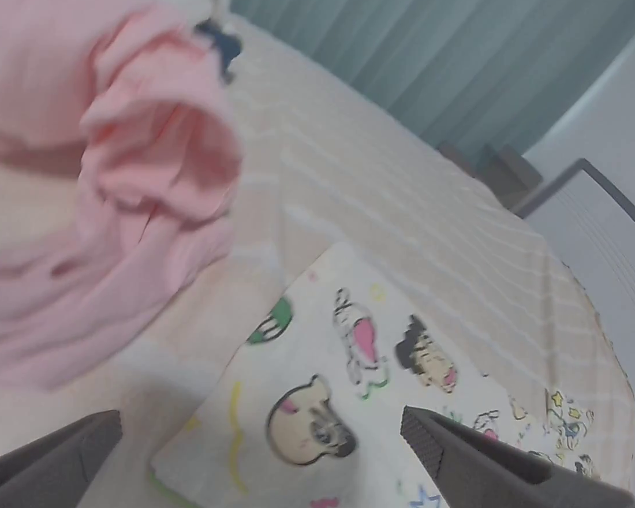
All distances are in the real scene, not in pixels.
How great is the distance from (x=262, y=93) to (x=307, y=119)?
0.07 metres

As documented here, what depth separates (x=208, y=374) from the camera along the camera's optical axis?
107mm

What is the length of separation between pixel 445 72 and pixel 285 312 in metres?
1.40

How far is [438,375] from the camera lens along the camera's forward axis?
19.9 centimetres

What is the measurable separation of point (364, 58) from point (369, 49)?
0.128ft

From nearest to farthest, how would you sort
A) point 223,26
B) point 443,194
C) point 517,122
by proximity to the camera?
point 223,26
point 443,194
point 517,122

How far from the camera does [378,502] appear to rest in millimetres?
102

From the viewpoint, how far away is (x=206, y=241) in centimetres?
13.7

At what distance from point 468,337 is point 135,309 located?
297 mm

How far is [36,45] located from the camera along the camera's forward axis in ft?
0.21

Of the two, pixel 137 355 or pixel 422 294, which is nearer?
pixel 137 355

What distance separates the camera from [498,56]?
1089mm

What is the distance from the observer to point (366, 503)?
0.328 feet

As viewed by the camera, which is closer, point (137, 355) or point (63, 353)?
point (63, 353)

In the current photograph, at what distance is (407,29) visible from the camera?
102.5 cm

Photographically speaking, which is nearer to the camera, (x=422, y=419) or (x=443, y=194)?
(x=422, y=419)

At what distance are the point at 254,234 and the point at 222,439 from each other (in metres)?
0.12

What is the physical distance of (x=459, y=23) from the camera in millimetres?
995

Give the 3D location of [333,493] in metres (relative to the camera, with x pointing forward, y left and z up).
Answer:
(0.097, -0.010, -0.092)

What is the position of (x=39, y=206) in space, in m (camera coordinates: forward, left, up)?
(0.102, 0.128, 0.025)

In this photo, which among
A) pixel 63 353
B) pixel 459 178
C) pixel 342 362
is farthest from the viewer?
pixel 459 178

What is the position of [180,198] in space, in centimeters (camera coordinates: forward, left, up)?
(12.1, 5.9, 2.5)

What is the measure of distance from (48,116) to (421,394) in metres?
0.25
